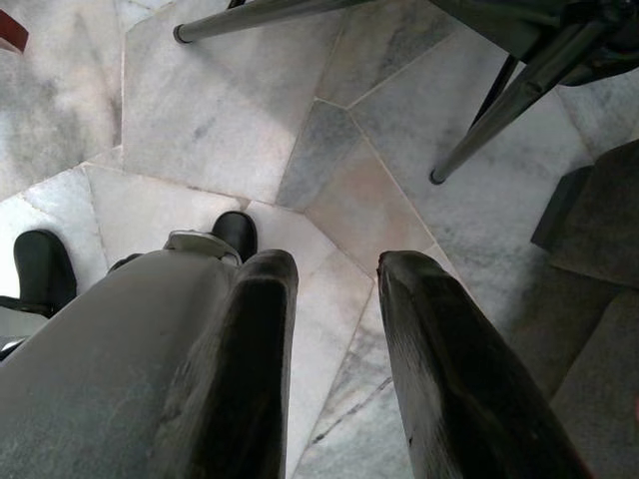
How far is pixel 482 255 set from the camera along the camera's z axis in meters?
0.670

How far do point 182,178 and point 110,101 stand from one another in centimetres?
15.3

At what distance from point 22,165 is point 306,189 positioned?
1.397 feet

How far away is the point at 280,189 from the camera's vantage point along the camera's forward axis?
0.631 metres

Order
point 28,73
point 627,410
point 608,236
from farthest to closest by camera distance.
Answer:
1. point 28,73
2. point 608,236
3. point 627,410

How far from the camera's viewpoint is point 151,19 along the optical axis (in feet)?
1.929

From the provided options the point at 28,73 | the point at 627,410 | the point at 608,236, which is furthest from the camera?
the point at 28,73

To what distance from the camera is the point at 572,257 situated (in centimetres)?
56.0

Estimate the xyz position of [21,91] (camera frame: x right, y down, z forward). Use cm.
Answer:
(-43.4, -21.4, 58.5)

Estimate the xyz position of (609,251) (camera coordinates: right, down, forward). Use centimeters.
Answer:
(36.1, 1.9, 49.1)

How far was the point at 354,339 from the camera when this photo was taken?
66.6 centimetres

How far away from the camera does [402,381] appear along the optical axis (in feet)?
0.260

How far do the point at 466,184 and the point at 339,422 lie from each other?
1.488ft

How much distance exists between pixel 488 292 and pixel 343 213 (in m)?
0.285

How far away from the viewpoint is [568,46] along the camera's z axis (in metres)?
0.258

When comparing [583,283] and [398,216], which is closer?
[583,283]

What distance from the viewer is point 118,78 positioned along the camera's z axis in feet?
1.948

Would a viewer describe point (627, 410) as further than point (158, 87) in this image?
No

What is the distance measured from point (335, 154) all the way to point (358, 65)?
14.1 centimetres

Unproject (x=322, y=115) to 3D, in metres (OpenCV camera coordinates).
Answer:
(0.008, -0.189, 0.623)

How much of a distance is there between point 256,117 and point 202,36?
0.454 ft

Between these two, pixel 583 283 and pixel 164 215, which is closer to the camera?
pixel 583 283

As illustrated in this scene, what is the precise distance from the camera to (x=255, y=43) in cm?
60.3
